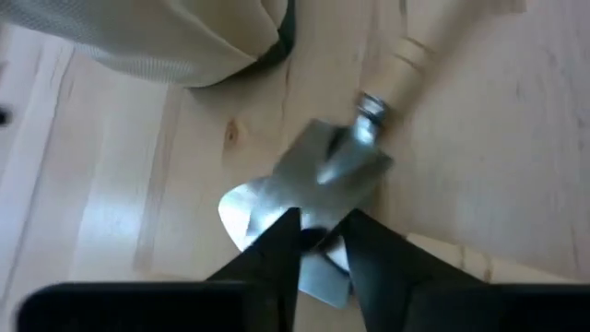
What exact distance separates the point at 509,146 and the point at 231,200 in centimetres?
10.3

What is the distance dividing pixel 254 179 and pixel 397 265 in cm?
7.4

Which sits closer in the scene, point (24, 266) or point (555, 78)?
point (555, 78)

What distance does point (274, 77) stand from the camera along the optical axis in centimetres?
13.4

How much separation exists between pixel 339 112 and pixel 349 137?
0.01m

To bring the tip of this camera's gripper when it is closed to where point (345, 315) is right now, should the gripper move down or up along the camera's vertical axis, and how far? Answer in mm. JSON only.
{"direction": "down", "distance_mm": 31}

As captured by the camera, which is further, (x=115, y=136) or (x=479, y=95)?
(x=115, y=136)

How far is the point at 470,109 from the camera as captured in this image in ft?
0.34

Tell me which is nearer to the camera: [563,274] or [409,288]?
[409,288]

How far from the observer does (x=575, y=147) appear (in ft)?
0.30

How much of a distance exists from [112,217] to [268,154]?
90 mm

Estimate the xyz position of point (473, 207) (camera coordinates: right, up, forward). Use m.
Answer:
(0.057, -0.013, 0.096)

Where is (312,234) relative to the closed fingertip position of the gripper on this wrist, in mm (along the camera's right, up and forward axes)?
(-5, -5, -2)

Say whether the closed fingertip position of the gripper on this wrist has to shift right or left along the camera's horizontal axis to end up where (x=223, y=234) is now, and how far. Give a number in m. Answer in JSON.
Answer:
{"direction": "left", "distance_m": 0.041}

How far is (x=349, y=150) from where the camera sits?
0.11 meters

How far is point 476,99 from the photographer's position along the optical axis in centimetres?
10.4

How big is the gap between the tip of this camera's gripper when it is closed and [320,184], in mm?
13

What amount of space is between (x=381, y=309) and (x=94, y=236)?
0.14 metres

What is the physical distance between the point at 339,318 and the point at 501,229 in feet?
0.20

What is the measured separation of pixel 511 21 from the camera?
0.354ft

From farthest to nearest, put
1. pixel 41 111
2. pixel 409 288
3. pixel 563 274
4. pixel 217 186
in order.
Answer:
1. pixel 41 111
2. pixel 217 186
3. pixel 563 274
4. pixel 409 288

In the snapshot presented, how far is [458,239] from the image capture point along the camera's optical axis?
0.10 m

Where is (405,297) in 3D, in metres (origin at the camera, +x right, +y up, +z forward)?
(0.022, -0.026, 0.061)

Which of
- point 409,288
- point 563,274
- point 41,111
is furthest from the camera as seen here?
point 41,111

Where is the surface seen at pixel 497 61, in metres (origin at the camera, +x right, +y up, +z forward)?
(0.072, 0.038, 0.106)

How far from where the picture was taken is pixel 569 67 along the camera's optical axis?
0.322 feet

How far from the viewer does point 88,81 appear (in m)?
0.18
